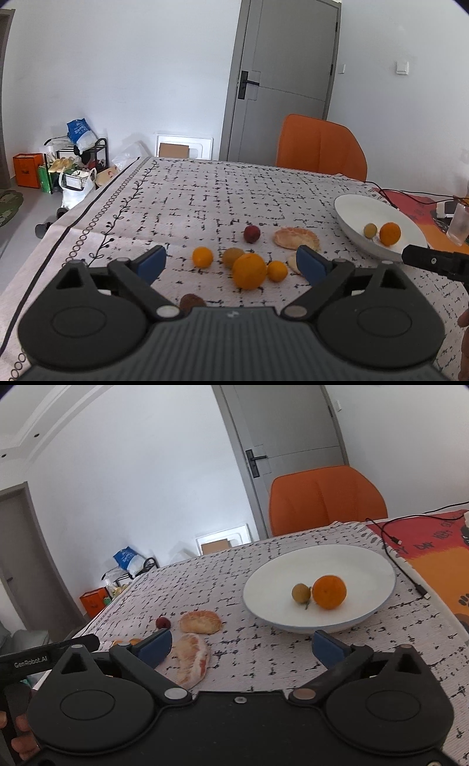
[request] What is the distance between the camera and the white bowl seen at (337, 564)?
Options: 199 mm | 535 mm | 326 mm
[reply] 326 mm
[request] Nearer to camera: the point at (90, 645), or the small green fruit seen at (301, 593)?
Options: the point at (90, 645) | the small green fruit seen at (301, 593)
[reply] the point at (90, 645)
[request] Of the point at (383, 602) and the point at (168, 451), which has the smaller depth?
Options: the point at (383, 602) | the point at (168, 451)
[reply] the point at (383, 602)
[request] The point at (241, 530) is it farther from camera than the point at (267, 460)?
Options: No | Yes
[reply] Yes
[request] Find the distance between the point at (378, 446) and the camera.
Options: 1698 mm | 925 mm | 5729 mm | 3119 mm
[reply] 925 mm
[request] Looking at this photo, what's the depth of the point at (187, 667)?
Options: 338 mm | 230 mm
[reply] 230 mm
